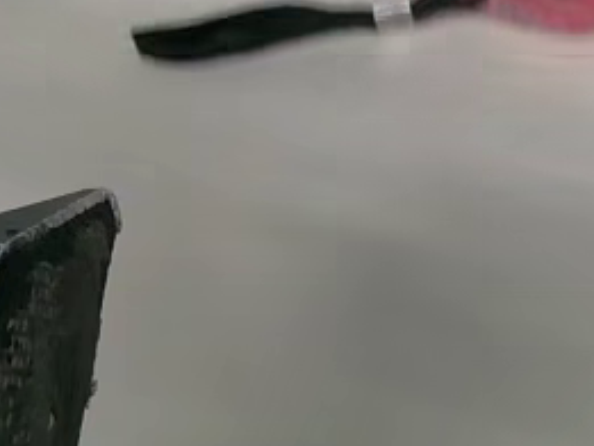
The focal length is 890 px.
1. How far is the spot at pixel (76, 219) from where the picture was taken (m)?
Roughly 0.092 metres.
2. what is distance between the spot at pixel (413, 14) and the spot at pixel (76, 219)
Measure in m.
Roughly 0.132 metres.
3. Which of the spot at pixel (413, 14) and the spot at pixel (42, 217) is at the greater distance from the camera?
The spot at pixel (413, 14).
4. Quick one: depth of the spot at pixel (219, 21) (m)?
Roughly 0.209 metres.
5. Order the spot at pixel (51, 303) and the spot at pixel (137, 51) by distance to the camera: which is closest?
The spot at pixel (51, 303).
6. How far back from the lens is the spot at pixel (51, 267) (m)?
Roughly 0.083 metres.
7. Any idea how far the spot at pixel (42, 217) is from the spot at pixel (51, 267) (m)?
Roughly 0.005 metres.
